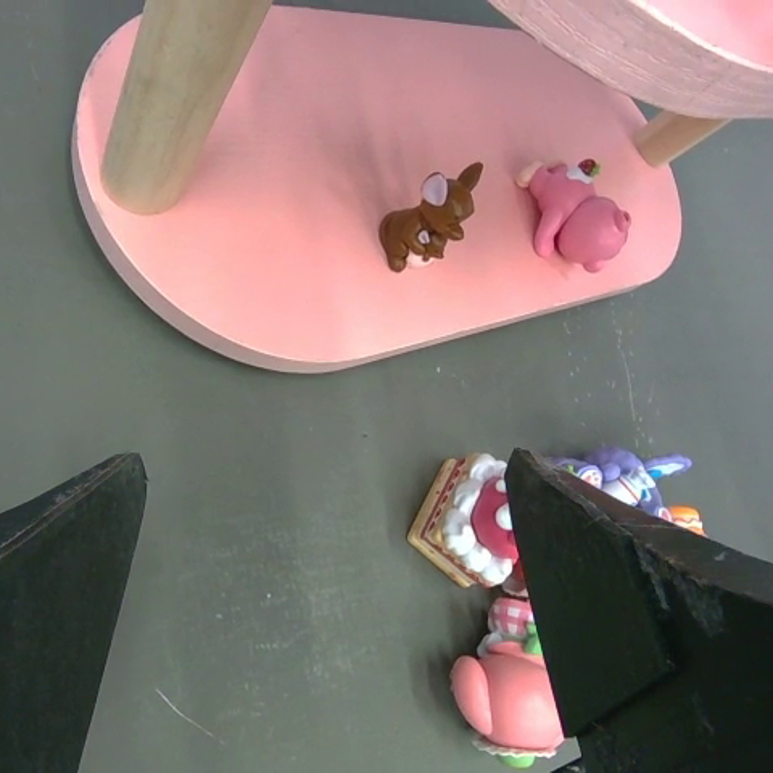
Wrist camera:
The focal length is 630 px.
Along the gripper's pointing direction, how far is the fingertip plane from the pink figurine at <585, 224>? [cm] Approx. 19.1 cm.
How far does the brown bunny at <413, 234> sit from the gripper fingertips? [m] Approx. 0.153 m.
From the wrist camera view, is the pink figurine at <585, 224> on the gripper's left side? No.
